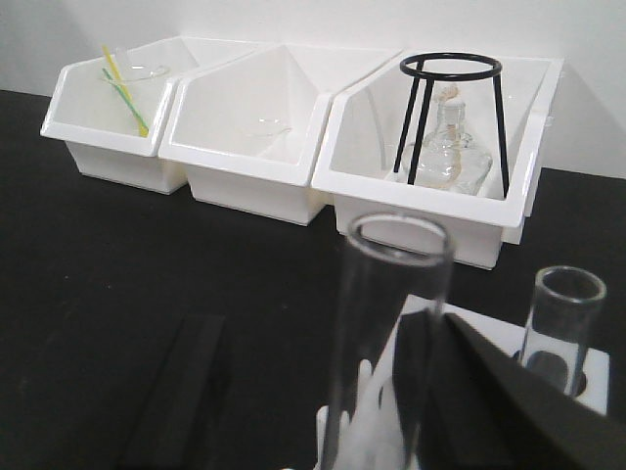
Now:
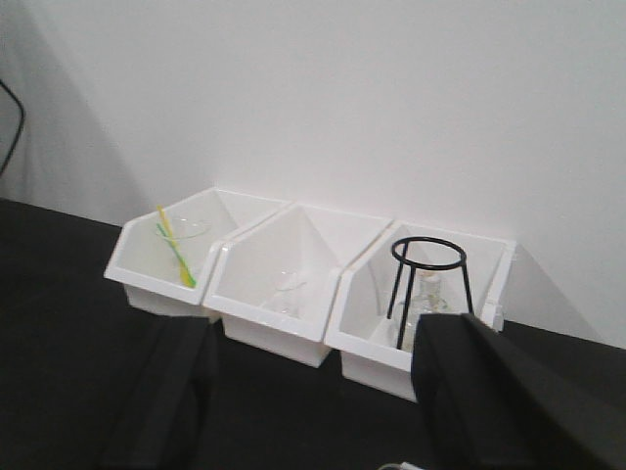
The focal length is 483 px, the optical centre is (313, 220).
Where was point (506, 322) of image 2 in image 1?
[543, 170]
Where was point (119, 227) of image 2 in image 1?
hidden
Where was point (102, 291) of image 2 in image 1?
[49, 162]
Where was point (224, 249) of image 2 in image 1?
[181, 85]
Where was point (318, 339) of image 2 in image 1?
[303, 182]
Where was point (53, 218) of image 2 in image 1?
[5, 97]
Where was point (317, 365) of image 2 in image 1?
[306, 222]
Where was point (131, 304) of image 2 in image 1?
[81, 171]
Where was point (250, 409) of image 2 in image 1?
[220, 271]
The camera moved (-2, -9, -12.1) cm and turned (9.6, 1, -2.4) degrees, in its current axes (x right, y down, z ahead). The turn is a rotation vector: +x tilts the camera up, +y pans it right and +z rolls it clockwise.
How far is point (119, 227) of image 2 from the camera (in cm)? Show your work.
Same point in image 1: hidden, so can't triangulate
Depth: about 95.0 cm
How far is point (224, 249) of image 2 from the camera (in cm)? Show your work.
Same point in image 1: (181, 85)
Lens distortion: small
Without the rotation = (181, 85) rotated by (-9.6, -1, 2.4) degrees = (180, 163)
Parallax in y = 163 - 249 = -86 px
Pixels from centre = 163 - 220 = -57 px
Depth = (focal length * move down - pixels from centre * move ahead) / parallax = (483 * (-9) - (-57) * (-12.1)) / (-86) = (-4347 - 689.7) / (-86) = -5036.7 / (-86) = 58.6 cm
